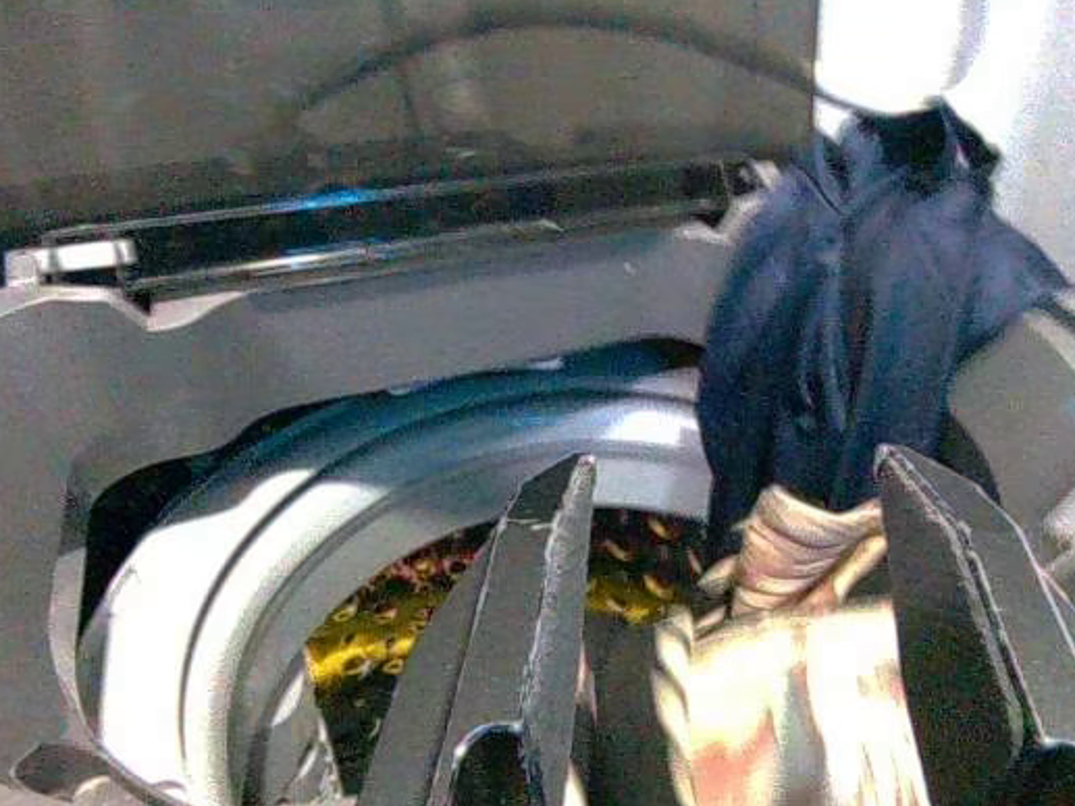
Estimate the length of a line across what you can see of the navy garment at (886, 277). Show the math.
Actual size ~ 24.4 cm
Edges: (712, 496), (988, 151)
Size in pixels = sqrt((988 - 712)**2 + (496 - 151)**2) = 442 px
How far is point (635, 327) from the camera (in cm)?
49.5
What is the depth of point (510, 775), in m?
0.07
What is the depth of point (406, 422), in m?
0.51
